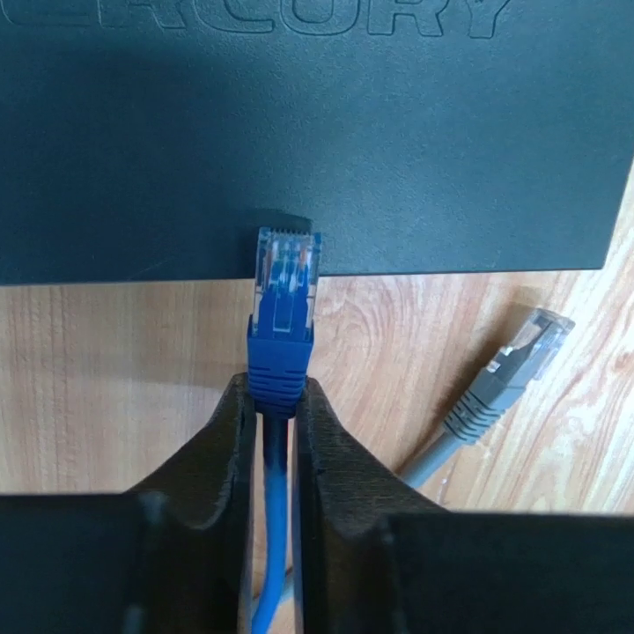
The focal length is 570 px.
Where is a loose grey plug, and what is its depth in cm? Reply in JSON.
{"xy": [516, 358], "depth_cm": 14.8}
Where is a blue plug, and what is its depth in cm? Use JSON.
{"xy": [285, 298], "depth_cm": 10.7}
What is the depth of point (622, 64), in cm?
10.4
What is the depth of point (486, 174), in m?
0.110
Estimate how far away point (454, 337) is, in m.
0.155
